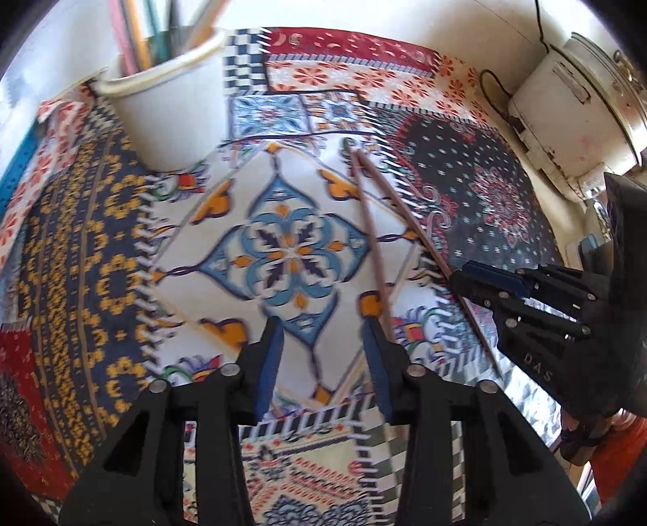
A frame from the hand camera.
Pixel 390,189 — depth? 18.7 cm
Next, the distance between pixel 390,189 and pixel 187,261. 15.8 cm
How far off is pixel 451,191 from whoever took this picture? 20.6 cm
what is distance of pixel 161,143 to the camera 12.6 cm
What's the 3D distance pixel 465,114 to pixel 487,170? 10.6 cm
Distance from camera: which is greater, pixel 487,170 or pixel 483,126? Pixel 483,126
